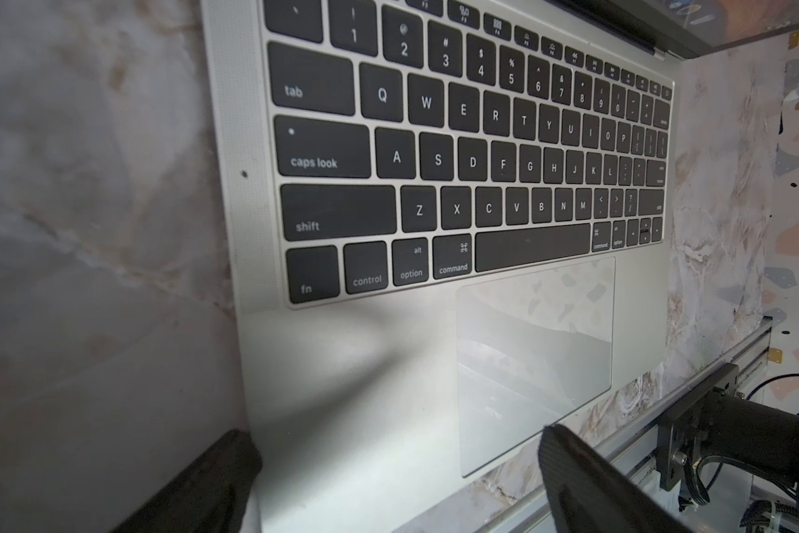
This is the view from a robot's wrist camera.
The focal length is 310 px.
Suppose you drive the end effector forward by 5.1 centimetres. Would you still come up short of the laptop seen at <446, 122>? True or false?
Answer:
true
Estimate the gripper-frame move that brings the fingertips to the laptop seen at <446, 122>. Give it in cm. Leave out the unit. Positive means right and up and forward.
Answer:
(2.0, 8.0, 7.0)
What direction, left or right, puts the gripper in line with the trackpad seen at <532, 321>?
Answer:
right
